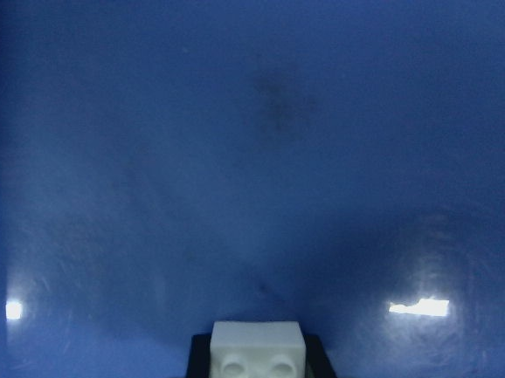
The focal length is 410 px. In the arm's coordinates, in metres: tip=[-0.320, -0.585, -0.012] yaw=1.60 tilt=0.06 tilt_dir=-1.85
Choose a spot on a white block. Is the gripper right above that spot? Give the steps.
White block: pixel (258, 367)
Where the gripper would land: (259, 356)
Error right in the picture ~ -0.001 m
Error up in the picture ~ 0.010 m, after correcting for the viewing angle (in raw pixels, the point is below the landing spot)
Picture right, in the arm's axes = (cos(yaw), sin(yaw)) = (cos(1.60), sin(1.60)) = (-0.029, 1.000)
Picture up, in the arm's axes = (-sin(yaw), cos(yaw)) = (-1.000, -0.029)
Move = error right * picture right + error up * picture up = -0.001 * (-0.029, 1.000) + 0.010 * (-1.000, -0.029) = (-0.010, -0.001) m
Goal = tip + move = (-0.320, -0.585) + (-0.010, -0.001) = (-0.330, -0.586) m
Distance to move = sqrt((-0.010)**2 + (-0.001)**2) = 0.010 m
Lined up (within 0.02 m)? 0.010 < 0.02, so yes
